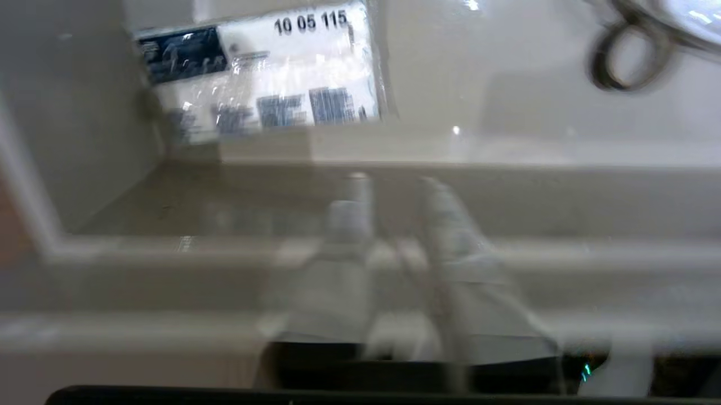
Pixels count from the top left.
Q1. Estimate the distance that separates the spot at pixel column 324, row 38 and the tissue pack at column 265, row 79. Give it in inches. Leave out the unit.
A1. 2.5

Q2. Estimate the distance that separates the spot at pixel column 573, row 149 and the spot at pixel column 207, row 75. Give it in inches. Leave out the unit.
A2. 14.7

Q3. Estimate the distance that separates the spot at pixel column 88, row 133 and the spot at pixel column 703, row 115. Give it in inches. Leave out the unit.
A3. 22.7

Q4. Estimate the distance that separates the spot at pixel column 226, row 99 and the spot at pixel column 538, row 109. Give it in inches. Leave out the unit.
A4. 12.2

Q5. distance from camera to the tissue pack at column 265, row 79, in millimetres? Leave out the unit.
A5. 330

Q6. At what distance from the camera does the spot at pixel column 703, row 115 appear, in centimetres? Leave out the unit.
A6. 37.5

